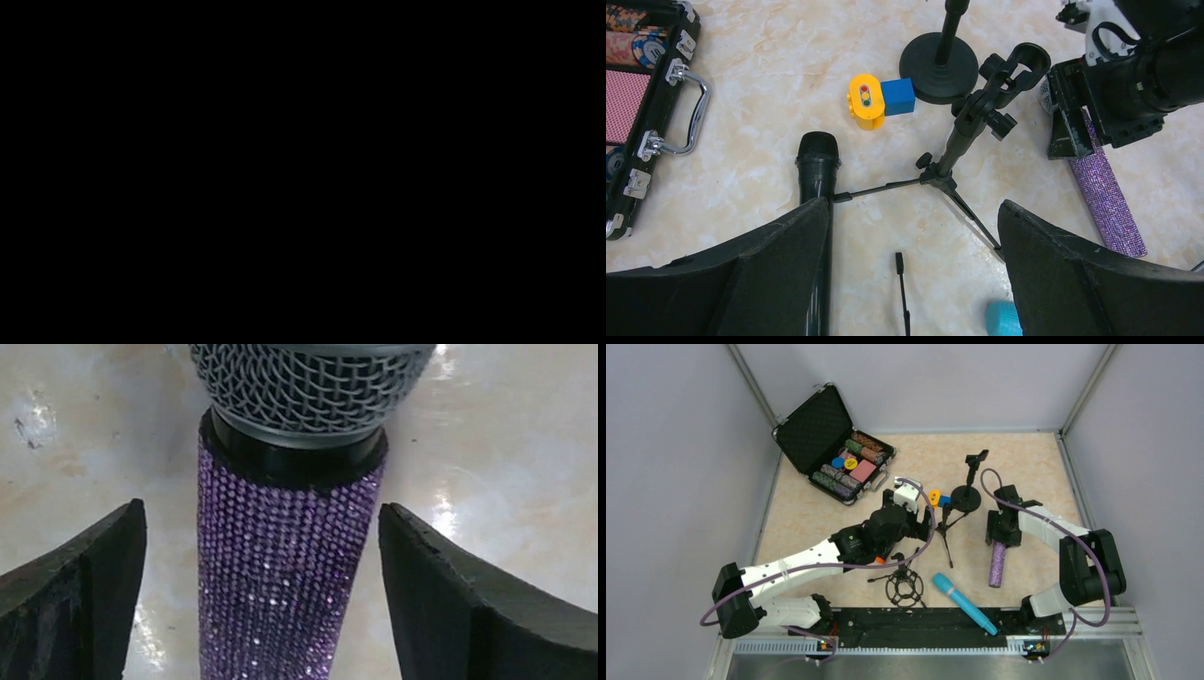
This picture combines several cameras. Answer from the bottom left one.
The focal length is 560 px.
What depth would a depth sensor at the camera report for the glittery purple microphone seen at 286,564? 122 mm
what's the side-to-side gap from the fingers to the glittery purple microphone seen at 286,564 right by 6 mm
